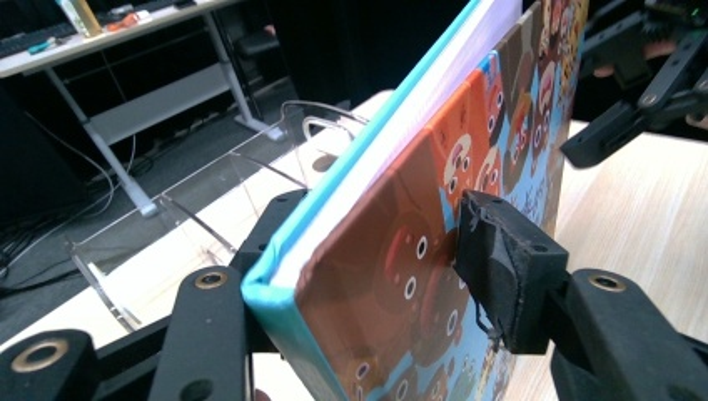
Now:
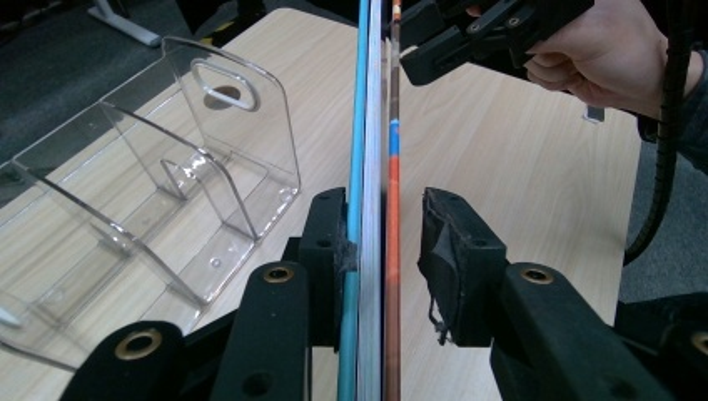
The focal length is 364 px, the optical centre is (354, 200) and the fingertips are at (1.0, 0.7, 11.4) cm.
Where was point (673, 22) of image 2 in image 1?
out of view
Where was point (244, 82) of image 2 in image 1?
[346, 132]
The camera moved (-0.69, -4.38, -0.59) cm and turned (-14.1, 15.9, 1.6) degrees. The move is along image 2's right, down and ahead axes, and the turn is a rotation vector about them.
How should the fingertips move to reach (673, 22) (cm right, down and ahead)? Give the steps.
Same point in image 1: out of view, so can't triangulate
Estimated depth ≈ 21.7 cm
Right of the camera ≈ 19.2 cm
Down from the camera ≈ -10.7 cm
From the fingertips = (right, down, depth) - fingertips = (19.2, -10.7, 21.7) - (1.0, 0.7, 11.4) = (18.2, -11.4, 10.3) cm
Between the fingers? no
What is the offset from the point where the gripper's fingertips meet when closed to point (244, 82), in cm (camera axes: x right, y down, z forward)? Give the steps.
Same point in image 1: (346, 132)
Lens distortion: small
With the camera's turn undone = (346, 132) rotated by (14.1, -15.9, -1.6) degrees = (232, 28)
Disparity in y = 28 - 82 = -54 px
Pixels from centre = 28 - 200 = -172 px
Depth = (focal length × move down - pixels from centre × move ahead) / disparity = (364 × (-4.38) - (-172) × (-0.59)) / (-54) = (-1594.32 - 101.48) / (-54) = -1695.8 / (-54) = 31.4 cm
Right of the camera = (x - centre x) × depth / focal length = (244 - 354) × 31.4 / 364 = -9.5 cm
Down from the camera = (y - centre y) × depth / focal length = (82 - 200) × 31.4 / 364 = -10.2 cm
From the fingertips = (right, down, depth) - fingertips = (-9.5, -10.2, 31.4) - (1.0, 0.7, 11.4) = (-10.5, -10.9, 20.0) cm
Between the fingers? no
